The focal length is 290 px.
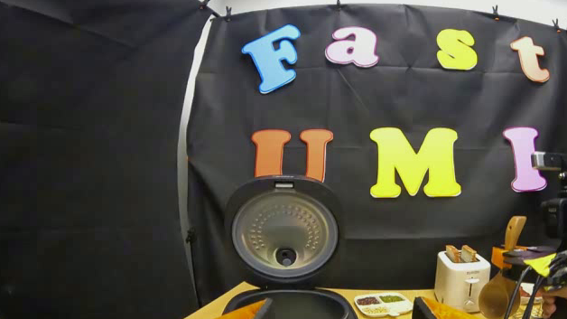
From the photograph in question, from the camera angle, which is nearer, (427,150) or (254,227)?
(254,227)

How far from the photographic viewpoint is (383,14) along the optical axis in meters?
1.044

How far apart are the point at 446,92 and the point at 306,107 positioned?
1.751 feet

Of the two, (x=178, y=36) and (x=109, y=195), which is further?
(x=178, y=36)

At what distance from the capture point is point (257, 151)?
108.0 centimetres

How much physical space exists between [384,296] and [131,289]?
0.844 meters

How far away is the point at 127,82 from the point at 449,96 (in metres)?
1.165

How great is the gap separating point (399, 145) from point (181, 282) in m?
1.019

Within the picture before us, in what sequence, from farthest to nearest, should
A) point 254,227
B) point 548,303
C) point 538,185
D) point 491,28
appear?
1. point 491,28
2. point 538,185
3. point 254,227
4. point 548,303

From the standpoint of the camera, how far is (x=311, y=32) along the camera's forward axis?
3.657 ft

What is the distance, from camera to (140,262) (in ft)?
2.864

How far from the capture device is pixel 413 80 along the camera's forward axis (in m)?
0.965

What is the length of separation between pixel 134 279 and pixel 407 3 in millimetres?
1719

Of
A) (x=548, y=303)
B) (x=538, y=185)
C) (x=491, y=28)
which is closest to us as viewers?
(x=548, y=303)

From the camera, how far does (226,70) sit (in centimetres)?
117.4

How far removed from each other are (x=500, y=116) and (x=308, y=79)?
76.0 centimetres

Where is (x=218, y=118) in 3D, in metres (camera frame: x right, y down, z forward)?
(-0.267, -0.184, 1.131)

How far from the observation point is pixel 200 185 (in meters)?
1.103

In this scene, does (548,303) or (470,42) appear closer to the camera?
(548,303)

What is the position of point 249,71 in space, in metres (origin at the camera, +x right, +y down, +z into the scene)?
(-0.157, -0.416, 1.168)

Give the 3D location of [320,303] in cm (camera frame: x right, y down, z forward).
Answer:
(5.5, 29.1, 45.6)

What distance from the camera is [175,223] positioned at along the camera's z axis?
1030mm

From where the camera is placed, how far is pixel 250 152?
1091 mm
